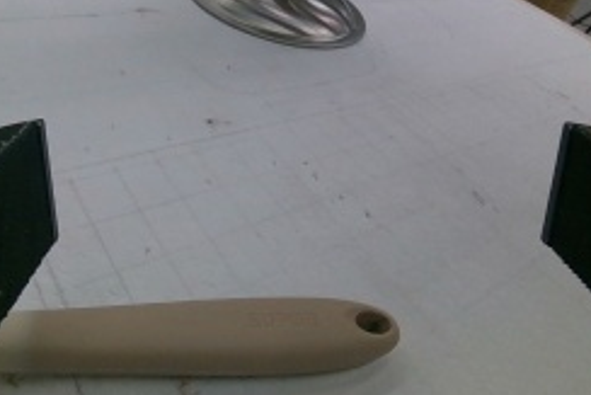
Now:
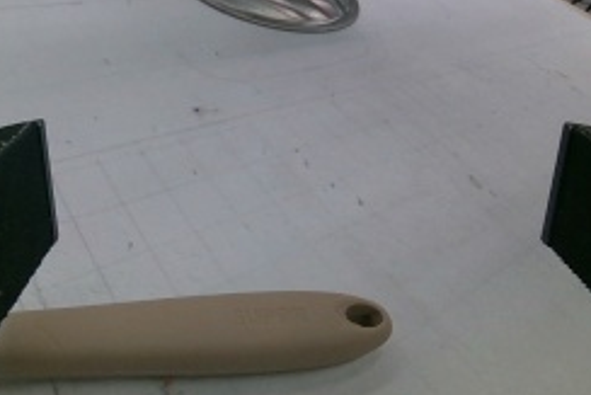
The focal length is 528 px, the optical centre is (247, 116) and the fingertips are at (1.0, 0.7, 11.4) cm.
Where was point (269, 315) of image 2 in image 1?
[282, 320]
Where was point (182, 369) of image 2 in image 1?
[198, 370]
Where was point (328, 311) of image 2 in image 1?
[338, 317]
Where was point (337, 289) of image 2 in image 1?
[347, 297]
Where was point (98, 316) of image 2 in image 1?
[116, 316]
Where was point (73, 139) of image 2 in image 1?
[91, 146]
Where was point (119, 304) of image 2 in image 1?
[137, 305]
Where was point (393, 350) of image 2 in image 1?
[400, 357]
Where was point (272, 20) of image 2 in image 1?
[280, 35]
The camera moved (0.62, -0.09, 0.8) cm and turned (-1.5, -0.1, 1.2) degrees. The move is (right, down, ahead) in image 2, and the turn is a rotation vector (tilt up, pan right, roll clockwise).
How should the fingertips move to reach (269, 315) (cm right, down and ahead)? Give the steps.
Match in image 1: (282, 320)
Lens distortion: small
With the camera's turn undone = (282, 320) rotated by (1.5, 0.1, -1.2) degrees = (287, 304)
Disparity in x = 287 - 269 = 18 px
Pixels from centre = 287 - 247 = 40 px
Depth = (focal length · move right - pixels from centre · move ahead) / disparity = (528 · 0.62 - 40 · 0.8) / 18 = (327.36 - 32) / 18 = 295.36 / 18 = 16.4 cm
Right of the camera = (x - centre x) · depth / focal length = (269 - 247) · 16.4 / 528 = 0.7 cm
Down from the camera = (y - centre y) · depth / focal length = (315 - 116) · 16.4 / 528 = 6.2 cm
From the fingertips = (right, down, depth) - fingertips = (0.7, 6.2, 16.4) - (1.0, 0.7, 11.4) = (-0.3, 5.5, 5.0) cm
Between the fingers? no
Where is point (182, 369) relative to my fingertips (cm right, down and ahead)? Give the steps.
Match in image 1: (198, 370)
Lens distortion: small
With the camera's turn undone = (198, 370) rotated by (1.5, 0.1, -1.2) degrees = (205, 354)
Disparity in x = 205 - 182 = 23 px
Pixels from centre = 205 - 247 = -42 px
Depth = (focal length · move right - pixels from centre · move ahead) / disparity = (528 · 0.62 - (-42) · 0.8) / 23 = (327.36 - (-33.6)) / 23 = 360.96 / 23 = 15.7 cm
Right of the camera = (x - centre x) · depth / focal length = (182 - 247) · 15.7 / 528 = -1.9 cm
Down from the camera = (y - centre y) · depth / focal length = (369 - 116) · 15.7 / 528 = 7.5 cm
From the fingertips = (right, down, depth) - fingertips = (-1.9, 7.5, 15.7) - (1.0, 0.7, 11.4) = (-2.9, 6.8, 4.3) cm
Between the fingers? no
